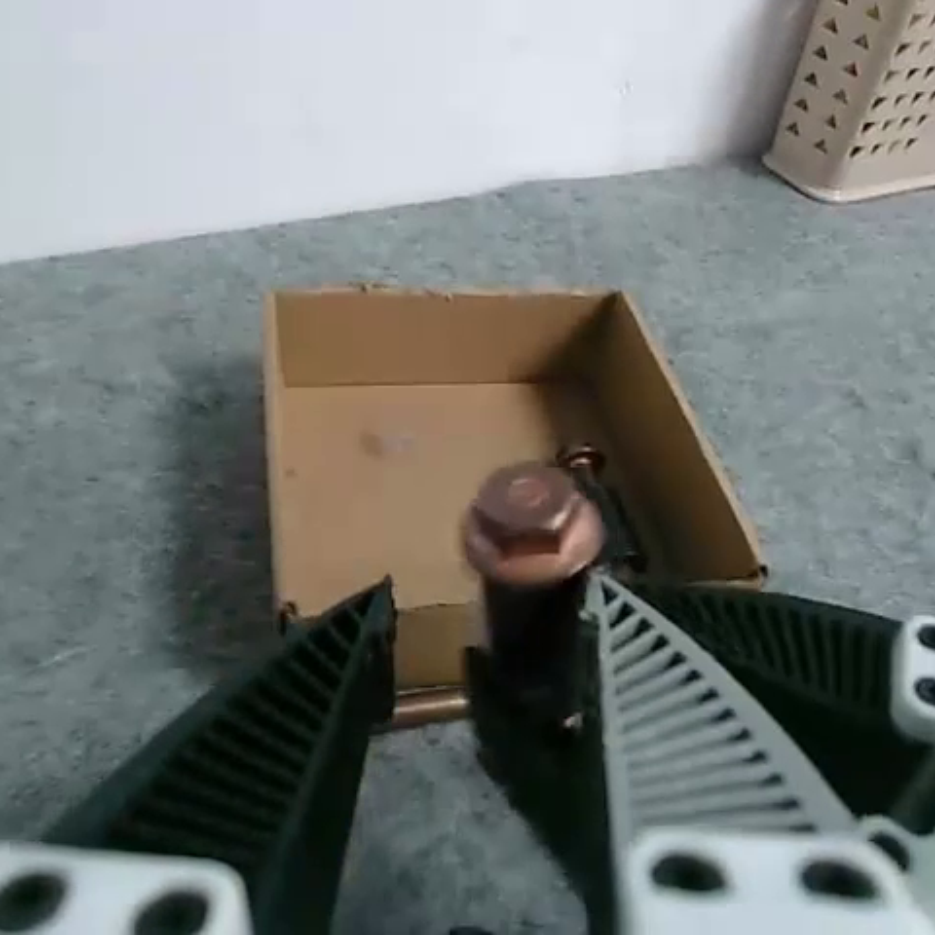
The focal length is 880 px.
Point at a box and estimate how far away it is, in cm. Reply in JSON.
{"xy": [400, 394], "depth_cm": 38.5}
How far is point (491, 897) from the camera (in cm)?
24.3
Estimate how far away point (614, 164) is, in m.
0.573
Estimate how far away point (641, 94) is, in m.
0.545
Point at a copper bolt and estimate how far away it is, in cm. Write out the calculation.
Position in the image: (534, 534)
Edges: (464, 523), (600, 523)
Size in pixels = 600 − 464 = 136 px
Real size ≈ 2.0 cm
Distance from the camera = focal length × real size ÷ size in pixels = 880 × 2.0 ÷ 136 = 12.9 cm
